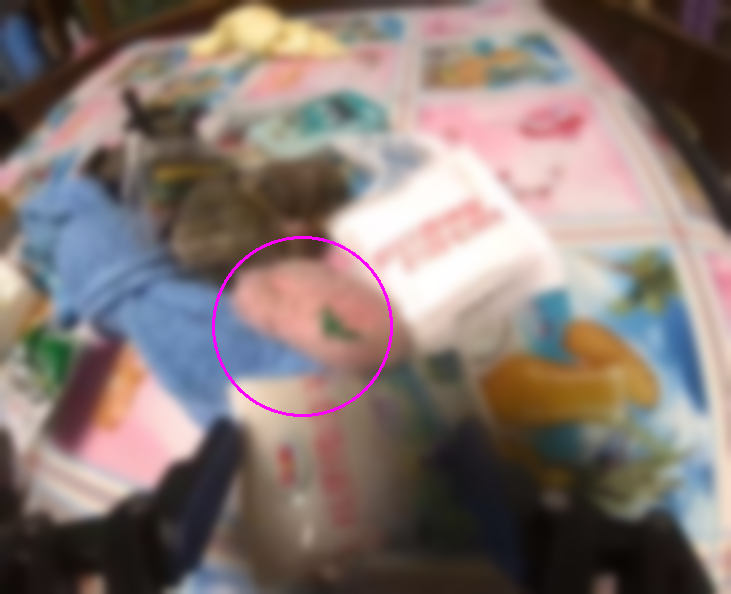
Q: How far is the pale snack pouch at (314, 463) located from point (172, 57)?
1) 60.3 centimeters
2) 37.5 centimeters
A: 1)
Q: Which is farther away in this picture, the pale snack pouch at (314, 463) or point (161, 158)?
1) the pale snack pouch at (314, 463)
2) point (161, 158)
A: 2)
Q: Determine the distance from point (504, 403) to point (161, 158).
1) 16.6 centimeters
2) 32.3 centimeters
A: 1)
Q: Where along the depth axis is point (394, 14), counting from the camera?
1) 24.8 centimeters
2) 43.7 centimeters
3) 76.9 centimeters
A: 2)
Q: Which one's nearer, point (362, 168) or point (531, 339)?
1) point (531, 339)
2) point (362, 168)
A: 1)
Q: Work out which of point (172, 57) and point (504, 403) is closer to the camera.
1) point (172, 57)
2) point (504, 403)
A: 2)
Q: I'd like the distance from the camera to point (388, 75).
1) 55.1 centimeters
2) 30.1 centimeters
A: 2)
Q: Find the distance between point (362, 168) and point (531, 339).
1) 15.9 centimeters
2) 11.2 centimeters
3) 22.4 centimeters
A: 2)
